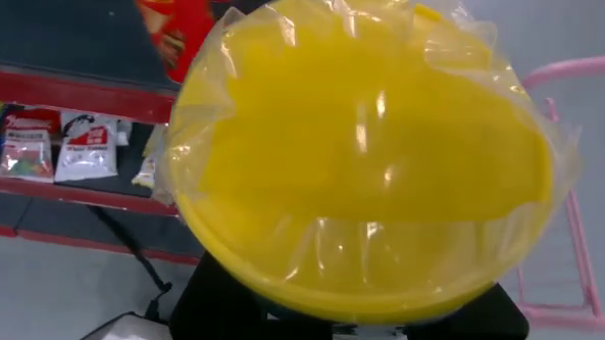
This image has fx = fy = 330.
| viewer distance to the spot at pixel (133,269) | 44.7 inches |
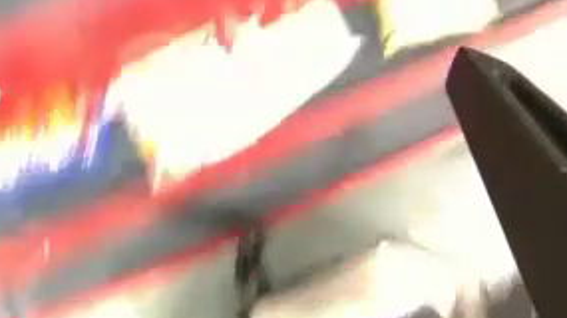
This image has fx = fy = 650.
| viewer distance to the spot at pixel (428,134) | 48.8 inches |
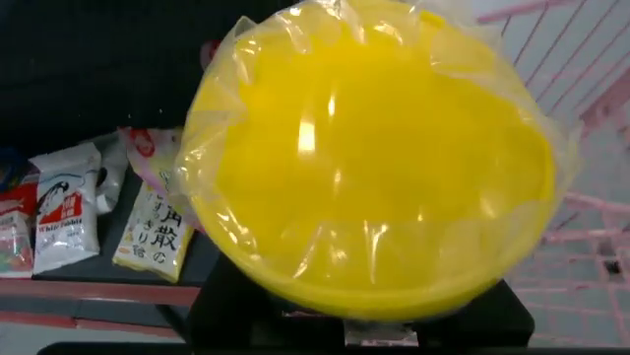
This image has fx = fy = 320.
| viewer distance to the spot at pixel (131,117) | 23.8 inches |
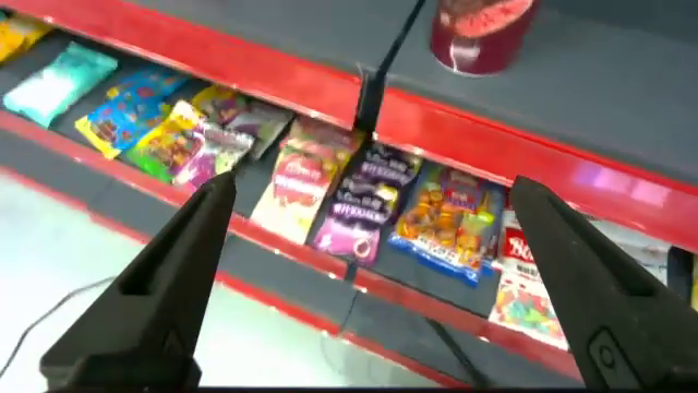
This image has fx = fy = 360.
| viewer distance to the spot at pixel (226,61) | 11.5 inches |
